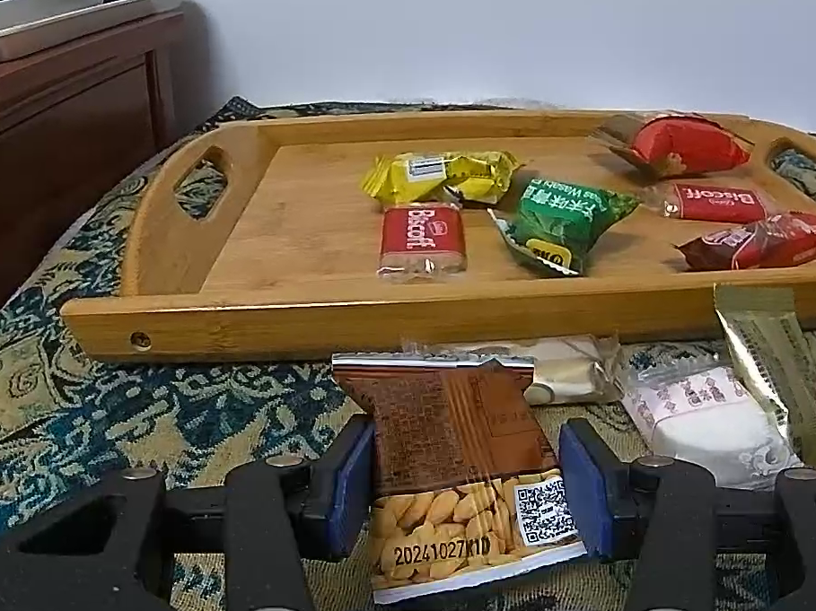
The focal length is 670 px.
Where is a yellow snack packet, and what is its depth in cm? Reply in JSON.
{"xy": [478, 175], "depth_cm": 32.1}
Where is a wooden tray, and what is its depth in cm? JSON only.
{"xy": [240, 301], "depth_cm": 21.7}
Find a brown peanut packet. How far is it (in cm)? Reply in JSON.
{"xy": [469, 499], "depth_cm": 13.6}
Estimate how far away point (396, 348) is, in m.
0.23
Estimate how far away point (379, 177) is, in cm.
32.3
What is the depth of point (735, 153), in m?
0.37
